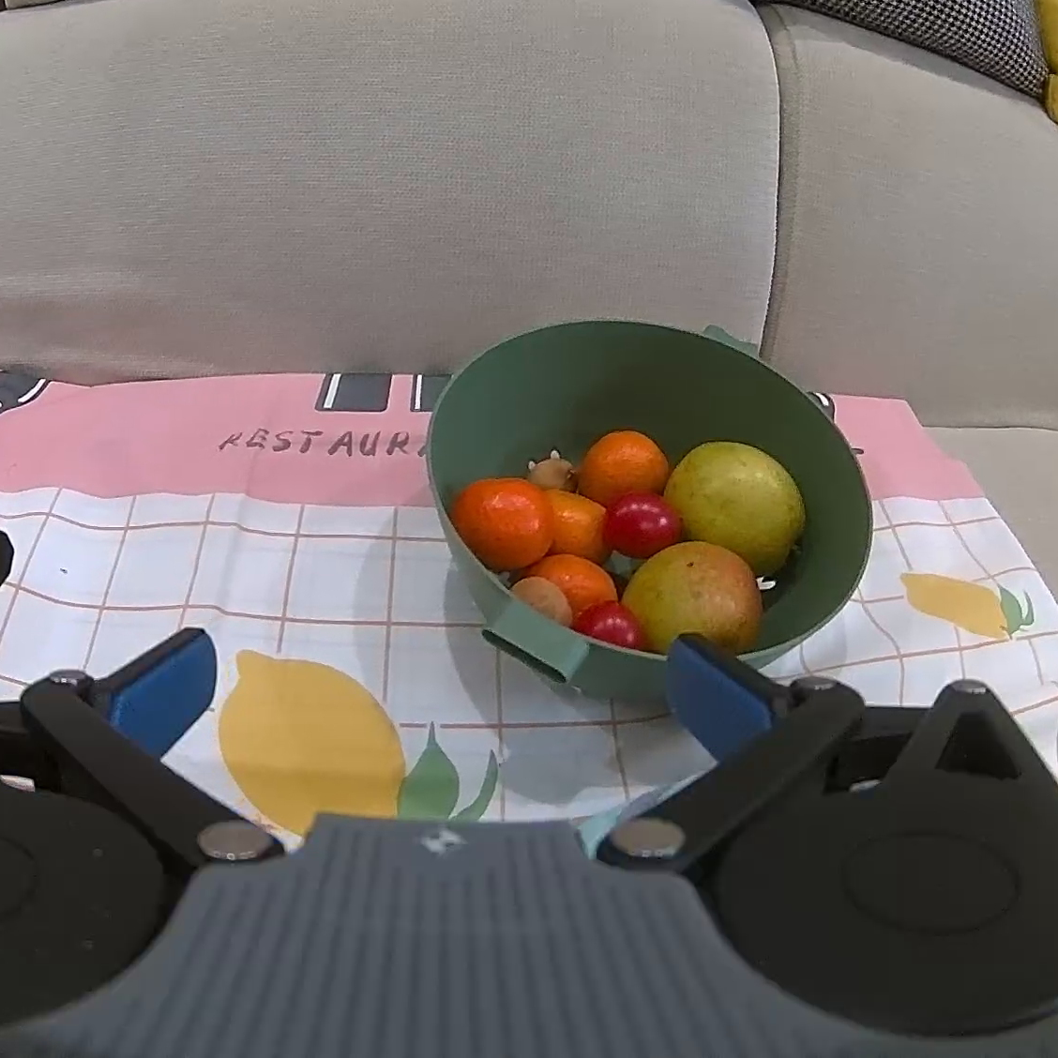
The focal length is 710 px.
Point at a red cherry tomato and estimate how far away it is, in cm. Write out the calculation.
Pixel: (643, 521)
Edge pixels: (603, 525), (681, 525)
Apparent size = 681 − 603 = 78 px
Real size ≈ 3.3 cm
Depth = focal length × real size / apparent size = 710 × 3.3 / 78 = 30.0 cm
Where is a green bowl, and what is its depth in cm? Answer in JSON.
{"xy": [560, 386], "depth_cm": 35.1}
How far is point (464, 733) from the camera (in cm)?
26.2
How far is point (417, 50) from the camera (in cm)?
39.0
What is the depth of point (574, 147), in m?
0.406
